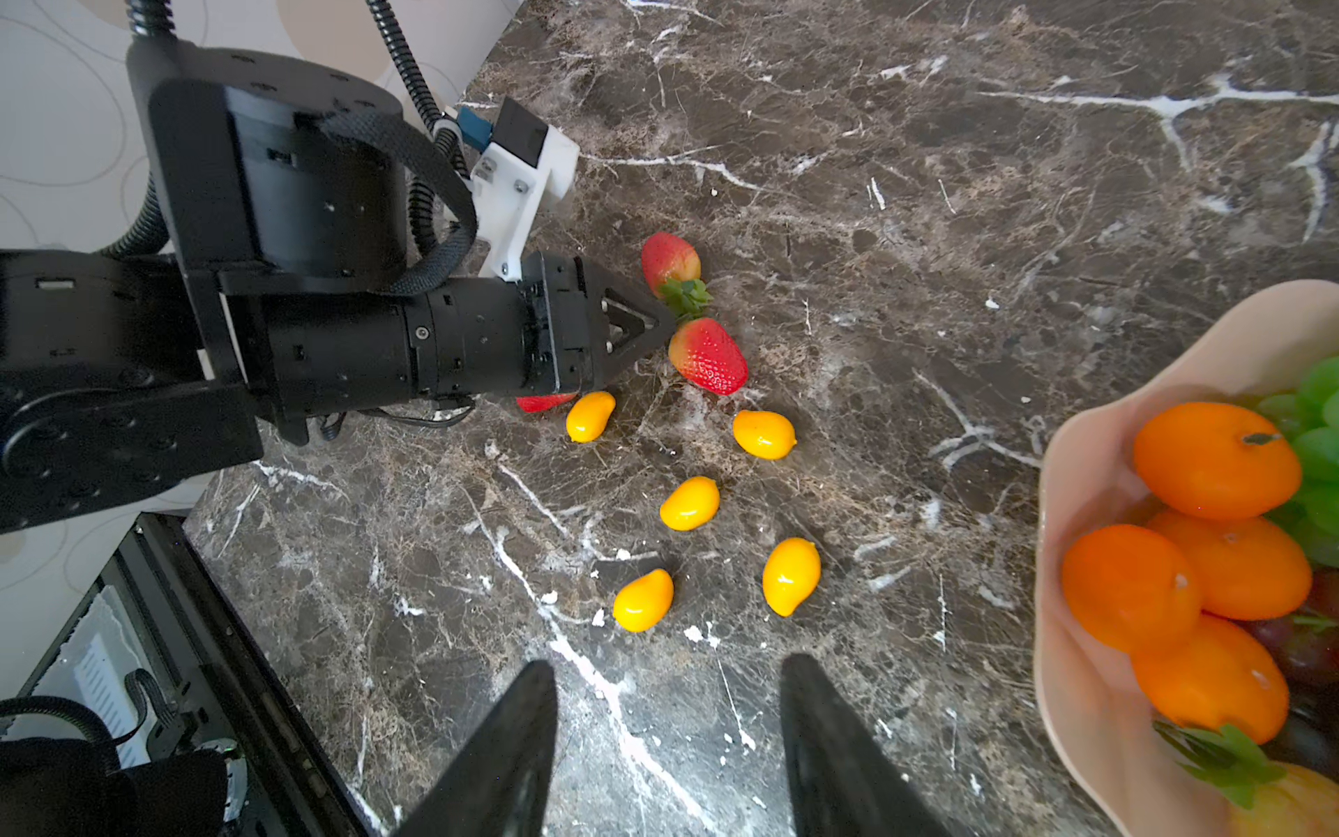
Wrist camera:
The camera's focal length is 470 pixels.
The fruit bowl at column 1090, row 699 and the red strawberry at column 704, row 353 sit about 9 inches from each other.
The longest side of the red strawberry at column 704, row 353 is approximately 2 inches.
